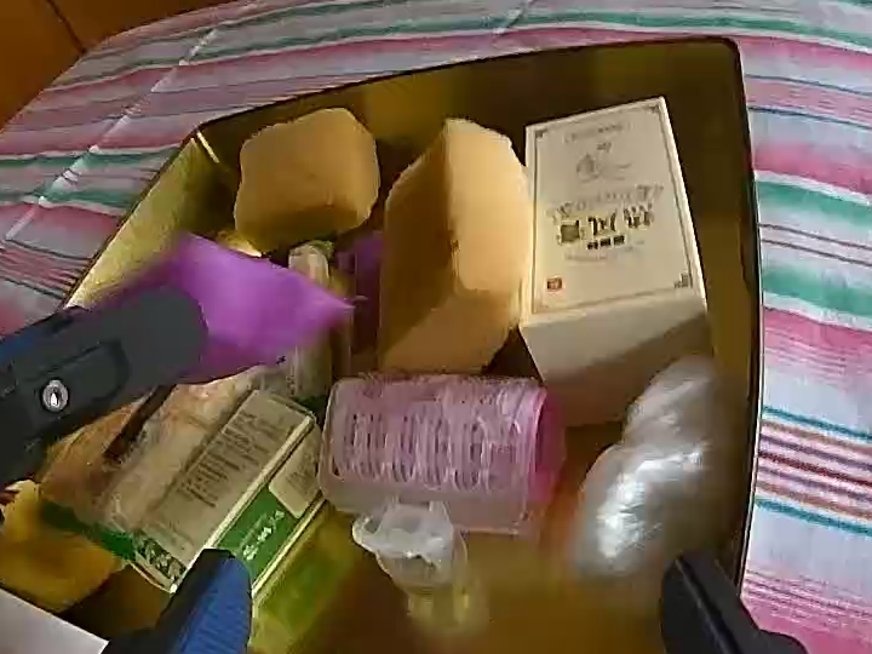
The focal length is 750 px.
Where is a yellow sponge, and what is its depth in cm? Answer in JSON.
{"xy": [459, 205], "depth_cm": 19.5}
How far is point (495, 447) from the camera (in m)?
0.20
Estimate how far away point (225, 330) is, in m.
0.17
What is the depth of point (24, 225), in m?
0.51
